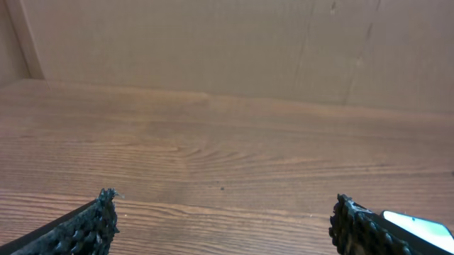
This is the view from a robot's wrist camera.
Query: Is the target, the phone, left or right of where the fingers are?
Result: right
Query: Find the distance between the phone and the camera. Round it.
Result: around 0.28 metres
Query: up or down, gripper frame, gripper line to the phone, how far
Round it.
Result: down: 0.17 metres
